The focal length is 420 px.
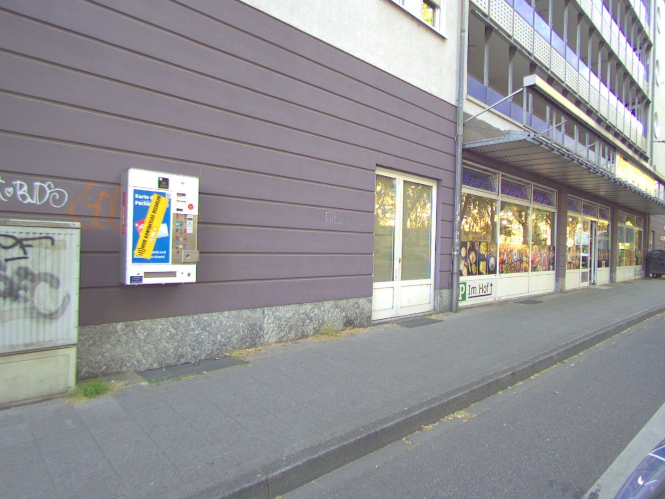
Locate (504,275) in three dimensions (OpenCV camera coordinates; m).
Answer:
(4.14, 0.60, 10.15)

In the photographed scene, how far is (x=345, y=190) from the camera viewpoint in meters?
6.08

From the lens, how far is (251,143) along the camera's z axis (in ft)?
16.2

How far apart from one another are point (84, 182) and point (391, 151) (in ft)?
14.9

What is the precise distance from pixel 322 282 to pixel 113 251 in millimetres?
2730

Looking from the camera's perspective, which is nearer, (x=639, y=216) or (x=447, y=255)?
(x=447, y=255)

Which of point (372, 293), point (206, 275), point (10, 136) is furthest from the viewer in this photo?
point (372, 293)

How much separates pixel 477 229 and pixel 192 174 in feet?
86.1

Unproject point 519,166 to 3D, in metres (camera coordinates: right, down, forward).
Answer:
(4.56, -1.94, 10.27)

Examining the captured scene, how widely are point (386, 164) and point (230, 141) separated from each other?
2882 millimetres

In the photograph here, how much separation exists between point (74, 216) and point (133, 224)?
490 millimetres

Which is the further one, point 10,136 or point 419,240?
point 419,240

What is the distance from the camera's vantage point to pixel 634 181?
12628 mm

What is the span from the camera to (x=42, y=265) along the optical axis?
3.25m

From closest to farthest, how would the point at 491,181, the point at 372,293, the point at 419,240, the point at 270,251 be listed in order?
the point at 270,251
the point at 372,293
the point at 419,240
the point at 491,181

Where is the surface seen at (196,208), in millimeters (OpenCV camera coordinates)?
(-1366, -393, 4192)

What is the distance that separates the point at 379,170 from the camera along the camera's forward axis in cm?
675

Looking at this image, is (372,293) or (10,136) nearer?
(10,136)

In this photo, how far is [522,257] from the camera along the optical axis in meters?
10.8

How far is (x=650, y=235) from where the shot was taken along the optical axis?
71.0ft

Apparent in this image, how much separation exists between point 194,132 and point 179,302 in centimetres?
174

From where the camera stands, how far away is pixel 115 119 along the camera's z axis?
3890 millimetres

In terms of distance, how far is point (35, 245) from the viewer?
3210 millimetres
